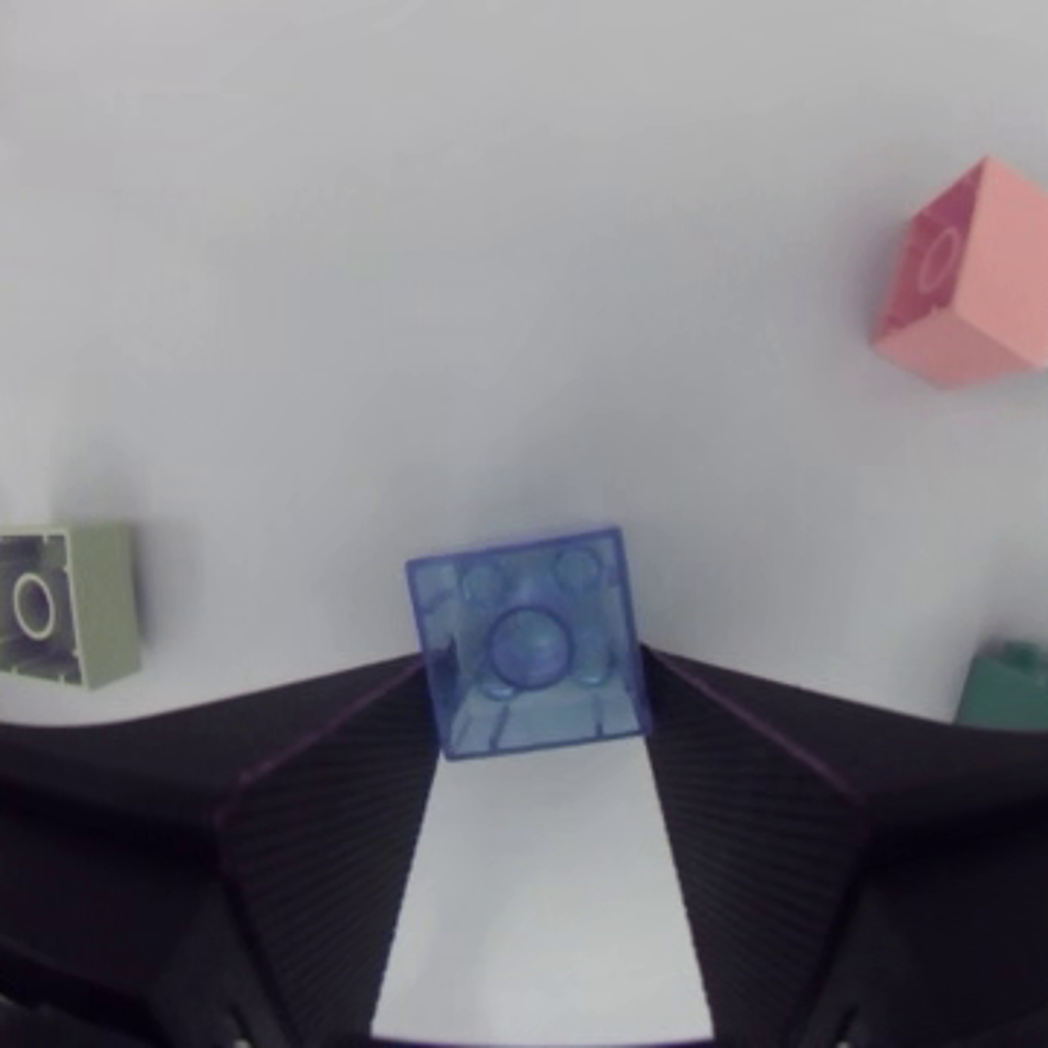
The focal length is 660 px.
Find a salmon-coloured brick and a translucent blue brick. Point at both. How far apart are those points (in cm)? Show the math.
Salmon-coloured brick: pixel (982, 266), depth: about 8.1 cm
Translucent blue brick: pixel (525, 606), depth: about 12.0 cm
Offset across the image: about 8.9 cm
Depth offset = 12.0 - 8.1 = 3.9 cm
Total distance = sqrt(offset across the image^2 + depth offset^2) = sqrt(8.9^2 + 3.9^2) = 9.7 cm
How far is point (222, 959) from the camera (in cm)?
4.4
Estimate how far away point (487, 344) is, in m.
0.115
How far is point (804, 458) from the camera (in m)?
0.113
